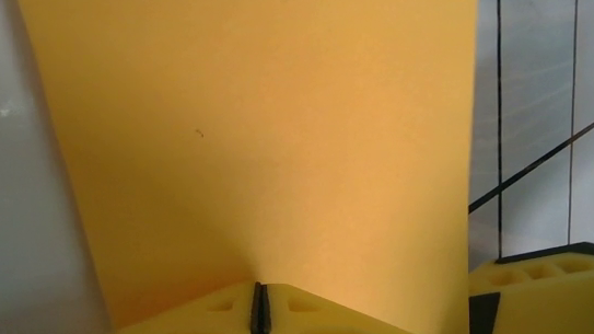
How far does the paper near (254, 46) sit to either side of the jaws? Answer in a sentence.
With respect to the gripper tips, the lateral displacement of the paper near (254, 46) is 0.002 meters left.
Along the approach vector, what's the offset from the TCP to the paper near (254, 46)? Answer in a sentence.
To be level with the paper near (254, 46), the gripper must still advance 0.023 meters.
